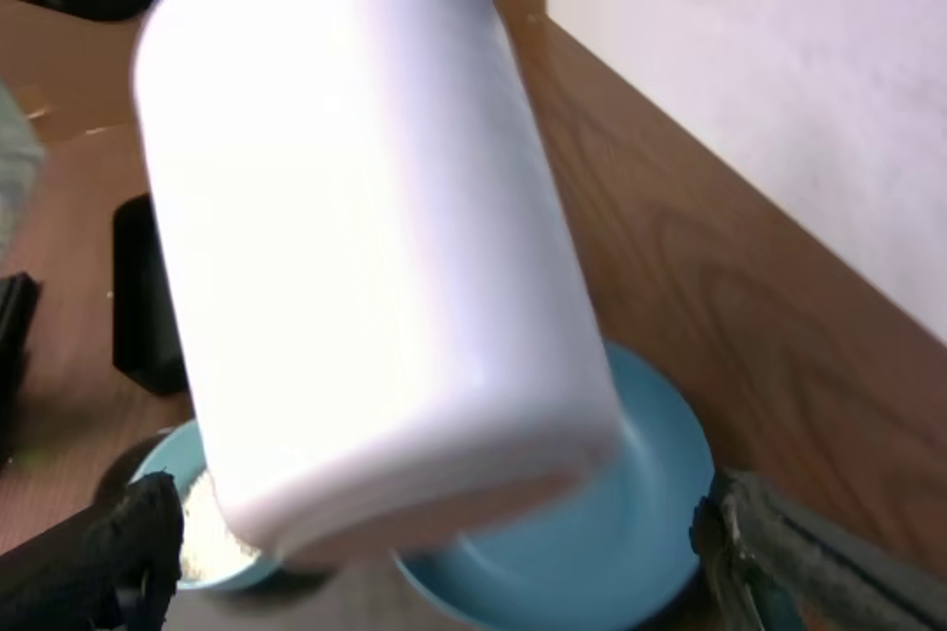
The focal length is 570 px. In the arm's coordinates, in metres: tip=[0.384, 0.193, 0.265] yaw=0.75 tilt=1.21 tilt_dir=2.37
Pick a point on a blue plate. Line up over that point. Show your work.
Blue plate: at (586, 567)
Spot straight below the gripper: below the image
Gap right in the image ≈ 0.055 m
Gap up in the image ≈ 0.088 m
Image right, in the arm's axes = (cos(yaw), sin(yaw)) = (cos(0.75), sin(0.75)) = (0.732, 0.682)
Image up, in the arm's axes = (-sin(yaw), cos(yaw)) = (-0.682, 0.732)
Move = gap right × image right + gap up × image up = 0.055 × (0.732, 0.682) + 0.088 × (-0.682, 0.732) = (-0.020, 0.102) m
Goal = tip + move = (0.384, 0.193) + (-0.020, 0.102) = (0.364, 0.295) m
Distance to move = √((-0.020)² + 0.102²) = 0.104 m
Lined up before the move (within 0.02 m)? 0.104 ≥ 0.02, so no
